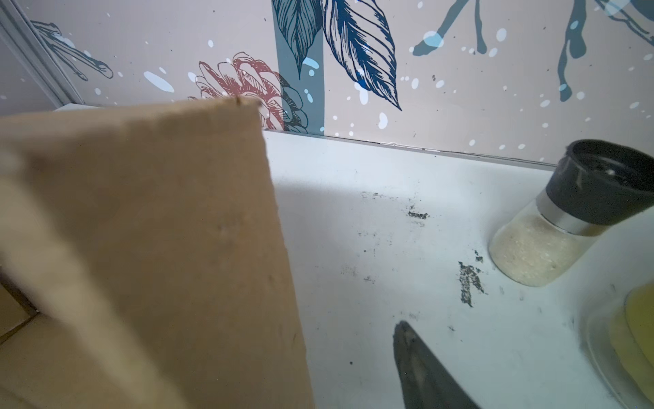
Guess how far point x=79, y=57 is from the lens. (Unit: mm) No need to be exact.

495 mm

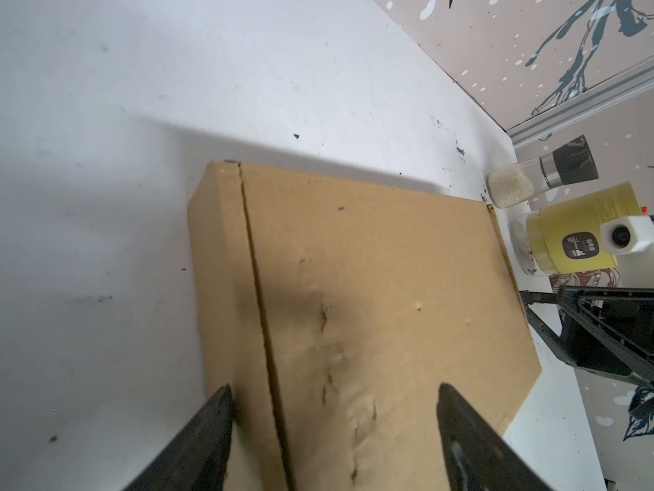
Guess how far point x=528, y=172 is from the lens. (Unit: mm) No need to be exact.

410 mm

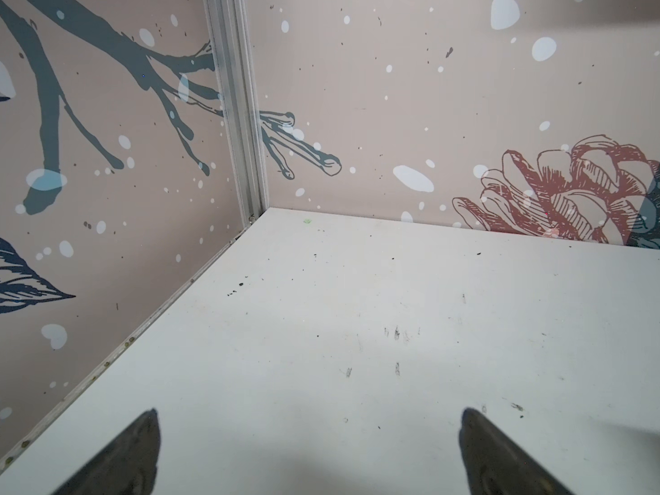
Guess how far point x=30, y=258 is from the lens. (Unit: mm) No need to be exact.

241 mm

